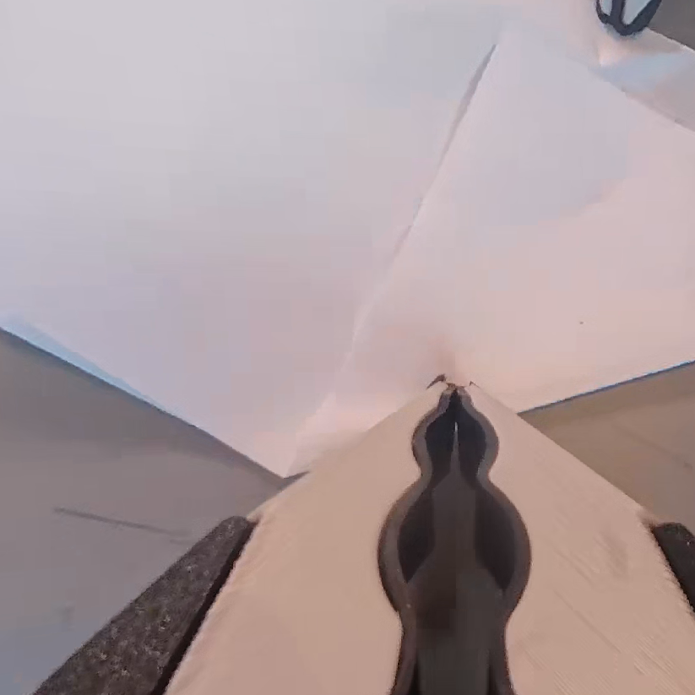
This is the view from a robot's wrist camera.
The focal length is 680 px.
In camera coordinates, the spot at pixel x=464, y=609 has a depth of 141 mm.
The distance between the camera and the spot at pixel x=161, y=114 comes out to 173 mm.
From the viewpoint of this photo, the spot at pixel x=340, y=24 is 179 mm away.
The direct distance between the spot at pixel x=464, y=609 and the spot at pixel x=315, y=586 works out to 70 mm.
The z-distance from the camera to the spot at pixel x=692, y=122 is 170 mm.
